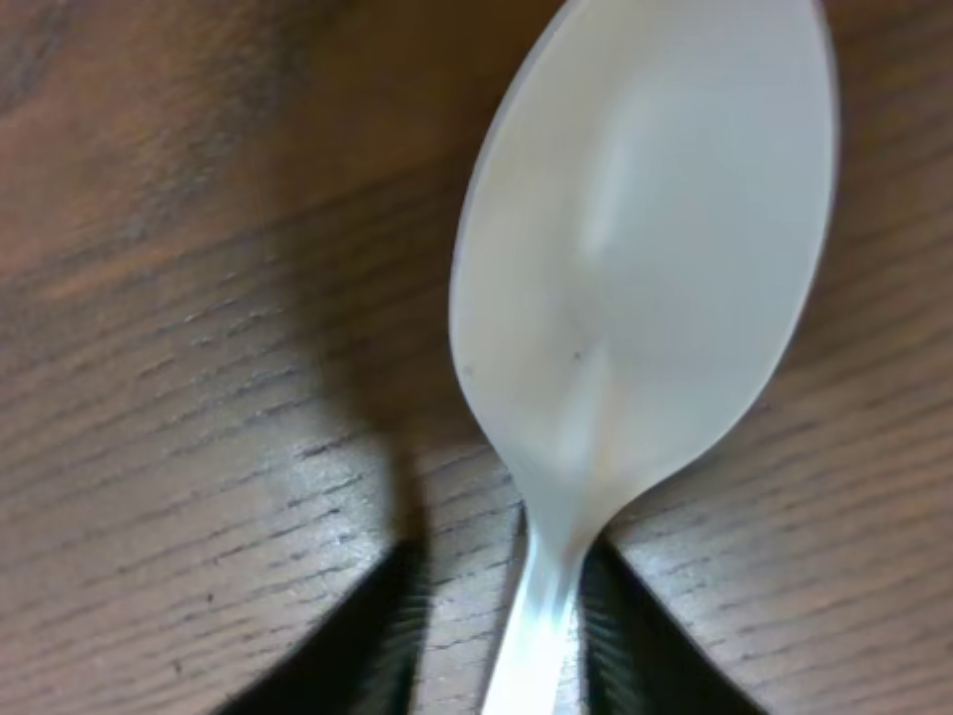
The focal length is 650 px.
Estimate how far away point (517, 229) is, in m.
0.075
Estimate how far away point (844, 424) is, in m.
0.085
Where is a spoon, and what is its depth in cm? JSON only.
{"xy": [646, 261], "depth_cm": 7.5}
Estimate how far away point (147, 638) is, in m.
0.105
